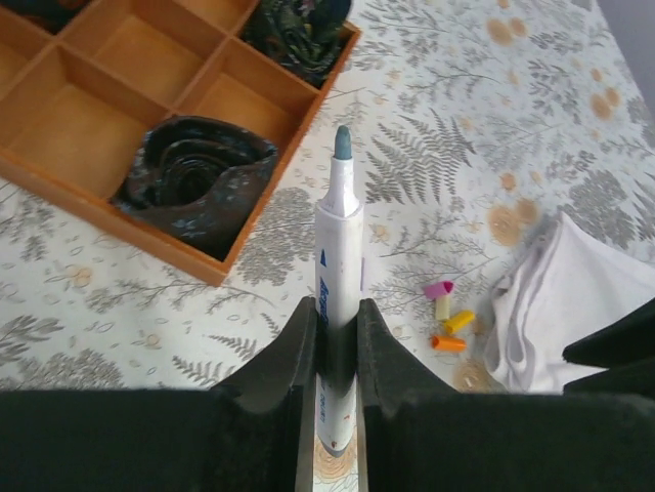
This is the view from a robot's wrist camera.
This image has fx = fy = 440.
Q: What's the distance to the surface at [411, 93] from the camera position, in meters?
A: Somewhere near 0.468 meters.
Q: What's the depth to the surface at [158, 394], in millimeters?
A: About 35 millimeters.
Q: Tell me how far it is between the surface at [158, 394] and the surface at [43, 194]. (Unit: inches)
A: Close to 12.7 inches.
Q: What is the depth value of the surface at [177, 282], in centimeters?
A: Around 33.1 centimeters.
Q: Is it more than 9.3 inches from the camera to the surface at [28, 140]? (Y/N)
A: Y.
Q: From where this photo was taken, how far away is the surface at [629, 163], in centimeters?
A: I'd estimate 58.1 centimeters.
